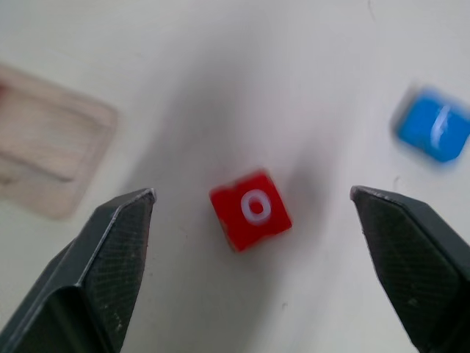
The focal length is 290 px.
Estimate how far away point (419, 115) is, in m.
0.150
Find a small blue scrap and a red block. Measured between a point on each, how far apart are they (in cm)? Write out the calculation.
Small blue scrap: at (435, 125), depth ≈ 14.8 cm
Red block: at (248, 206), depth ≈ 13.1 cm
Difference in the image plane ≈ 10.6 cm
Depth difference = 14.8 - 13.1 = 1.7 cm
Straight-line distance = √(difference in the image plane² + depth difference²) = √(10.6² + 1.7²) = 10.7 cm
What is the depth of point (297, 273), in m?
0.132
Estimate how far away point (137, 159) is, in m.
0.149
